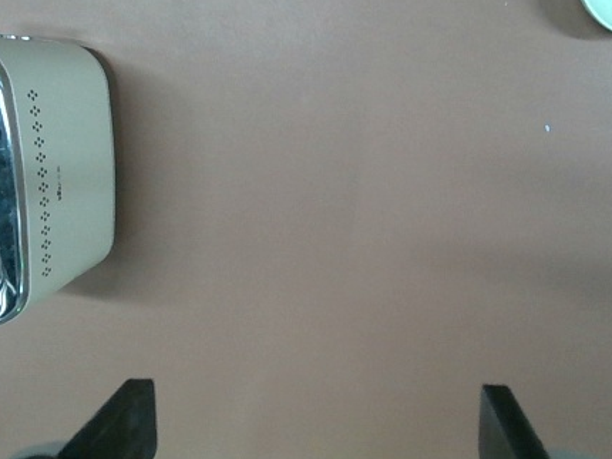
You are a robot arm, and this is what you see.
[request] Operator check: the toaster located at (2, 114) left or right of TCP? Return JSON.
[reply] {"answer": "left"}
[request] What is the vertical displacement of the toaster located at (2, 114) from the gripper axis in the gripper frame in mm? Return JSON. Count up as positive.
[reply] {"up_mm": 111}
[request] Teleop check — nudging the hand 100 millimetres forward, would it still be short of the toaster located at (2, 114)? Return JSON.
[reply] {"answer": true}
